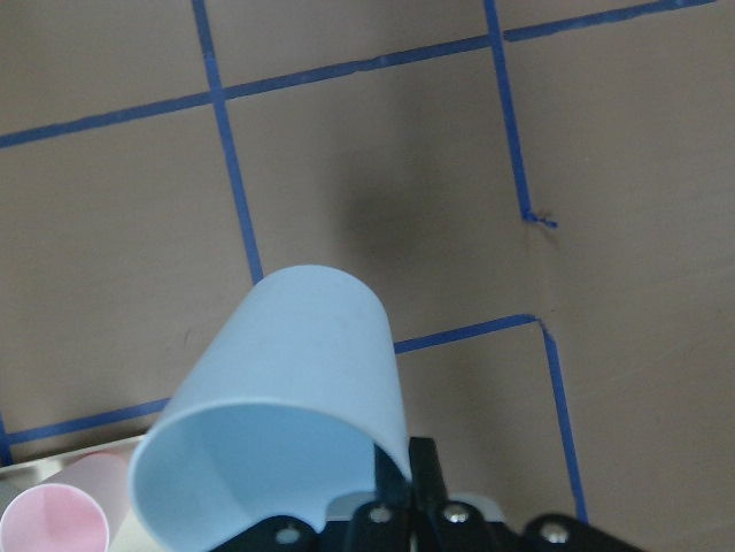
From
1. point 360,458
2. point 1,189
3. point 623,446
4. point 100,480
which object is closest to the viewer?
point 360,458

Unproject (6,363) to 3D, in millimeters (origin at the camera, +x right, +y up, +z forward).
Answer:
(-299, -70, 436)

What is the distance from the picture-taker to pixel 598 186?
0.488 meters

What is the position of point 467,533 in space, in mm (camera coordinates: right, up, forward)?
(20, -51, 107)

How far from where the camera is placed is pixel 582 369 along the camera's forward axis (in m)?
0.490

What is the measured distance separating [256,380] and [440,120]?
0.394 m

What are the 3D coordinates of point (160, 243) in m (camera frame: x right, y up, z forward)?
(-0.177, 0.029, 0.448)

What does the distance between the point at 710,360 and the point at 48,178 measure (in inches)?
24.07

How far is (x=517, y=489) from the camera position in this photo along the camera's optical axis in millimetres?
485

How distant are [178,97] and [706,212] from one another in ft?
1.605

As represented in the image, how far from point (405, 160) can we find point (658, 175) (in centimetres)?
23.8

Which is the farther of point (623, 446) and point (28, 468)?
point (623, 446)

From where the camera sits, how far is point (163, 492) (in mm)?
143

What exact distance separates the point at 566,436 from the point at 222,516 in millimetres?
408

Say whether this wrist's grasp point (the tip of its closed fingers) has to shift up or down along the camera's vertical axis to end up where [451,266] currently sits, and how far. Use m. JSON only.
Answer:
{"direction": "up", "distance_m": 0.068}

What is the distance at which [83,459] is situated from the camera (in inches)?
17.03

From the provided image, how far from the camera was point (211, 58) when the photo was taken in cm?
44.5

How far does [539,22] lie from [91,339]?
0.477m

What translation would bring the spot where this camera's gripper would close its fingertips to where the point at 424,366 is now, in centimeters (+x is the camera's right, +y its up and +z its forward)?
(3.5, -2.1, 31.3)

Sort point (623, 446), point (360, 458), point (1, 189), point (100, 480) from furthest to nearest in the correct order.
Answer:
point (623, 446)
point (1, 189)
point (100, 480)
point (360, 458)

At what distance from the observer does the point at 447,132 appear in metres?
0.472

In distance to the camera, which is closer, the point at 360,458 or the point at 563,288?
the point at 360,458

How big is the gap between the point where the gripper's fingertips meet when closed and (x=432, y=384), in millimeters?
319

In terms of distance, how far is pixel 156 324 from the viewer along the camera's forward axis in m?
0.448

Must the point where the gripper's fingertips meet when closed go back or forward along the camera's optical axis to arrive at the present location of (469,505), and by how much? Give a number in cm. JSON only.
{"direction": "back", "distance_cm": 4.5}

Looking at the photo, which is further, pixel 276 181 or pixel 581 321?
pixel 581 321

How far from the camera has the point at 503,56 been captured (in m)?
0.472
